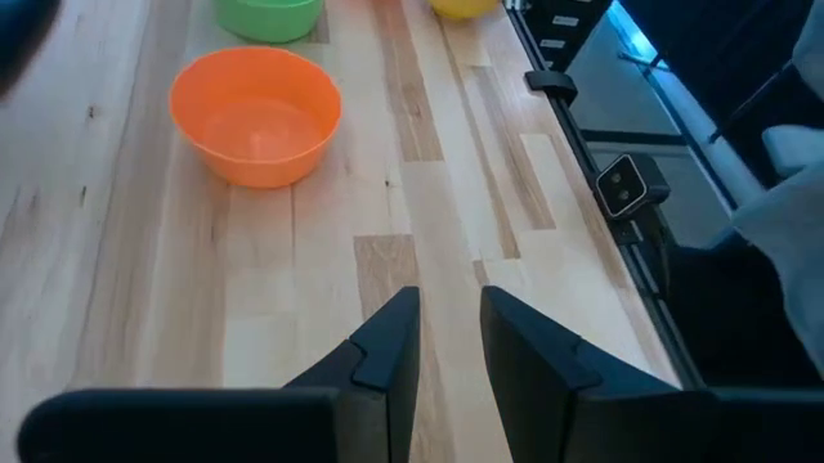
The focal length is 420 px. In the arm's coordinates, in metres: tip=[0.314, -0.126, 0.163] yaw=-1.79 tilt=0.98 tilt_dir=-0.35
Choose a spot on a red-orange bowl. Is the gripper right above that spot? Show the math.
Red-orange bowl: at (255, 113)
Going straight down, the gripper lands at: (380, 431)
Gap right in the picture ≈ -0.119 m
Gap up in the picture ≈ 0.238 m
Picture right, in the arm's axes = (cos(yaw), sin(yaw)) = (cos(-1.79), sin(-1.79)) = (-0.217, -0.976)
Picture up, in the arm's axes = (-sin(yaw), cos(yaw)) = (0.976, -0.217)
Move = gap right · picture right + gap up · picture up = -0.119 · (-0.217, -0.976) + 0.238 · (0.976, -0.217) = (0.258, 0.064) m
Goal = tip + move = (0.314, -0.126) + (0.258, 0.064) = (0.572, -0.062) m
Length of the move = √(0.258² + 0.064²) = 0.266 m
Lined up (within 0.02 m)? 0.266 ≥ 0.02, so no
